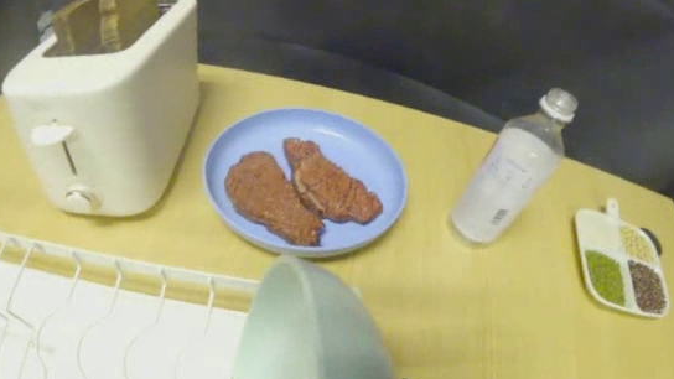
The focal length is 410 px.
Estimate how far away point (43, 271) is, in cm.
27.0
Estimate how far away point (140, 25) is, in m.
0.286
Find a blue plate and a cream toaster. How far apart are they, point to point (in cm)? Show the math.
Blue plate: at (354, 148), depth ≈ 45.5 cm
Cream toaster: at (100, 104), depth ≈ 23.6 cm
Difference in the image plane ≈ 18.0 cm
Depth difference = 45.5 − 23.6 = 21.9 cm
Straight-line distance = √(difference in the image plane² + depth difference²) = √(18.0² + 21.9²) = 28.3 cm
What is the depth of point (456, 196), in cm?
46.3
